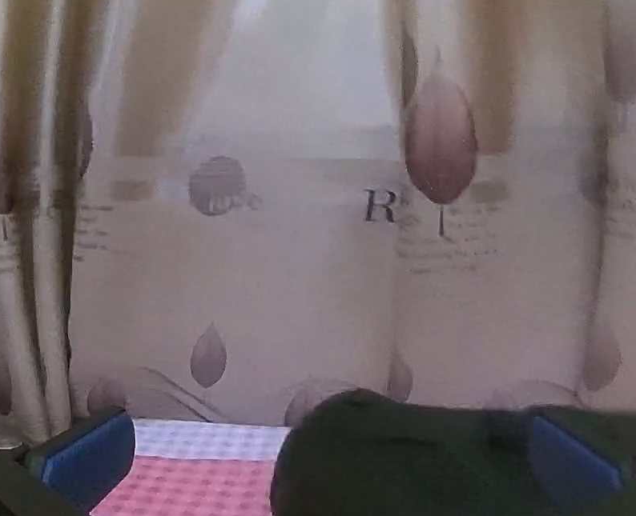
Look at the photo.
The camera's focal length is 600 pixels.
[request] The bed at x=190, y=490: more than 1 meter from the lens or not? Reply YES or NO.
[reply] NO
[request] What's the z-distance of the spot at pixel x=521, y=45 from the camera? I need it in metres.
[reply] Maybe 0.648 meters.
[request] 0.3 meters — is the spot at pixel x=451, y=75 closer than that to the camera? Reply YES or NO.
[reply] NO
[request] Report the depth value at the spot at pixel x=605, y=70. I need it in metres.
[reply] Roughly 0.598 meters.
